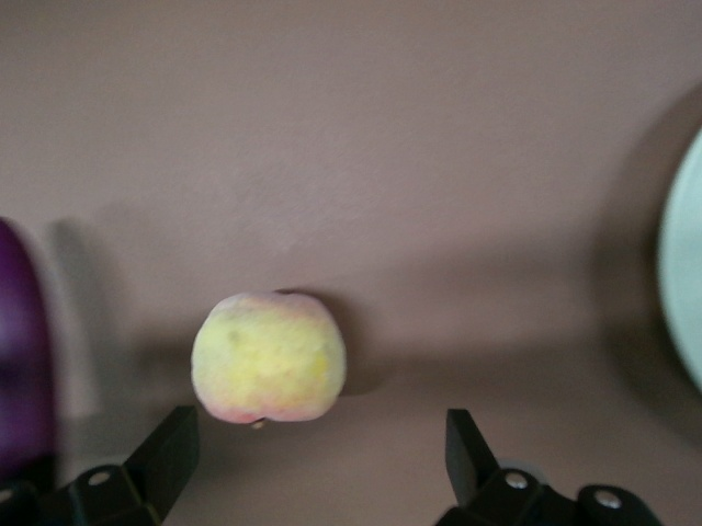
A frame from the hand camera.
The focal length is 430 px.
### the peach, width
In metres, please.
0.075 m

### What depth does the camera see the eggplant at? In metres, please.
0.203 m

### depth from camera for the peach
In metres, please.
0.194 m

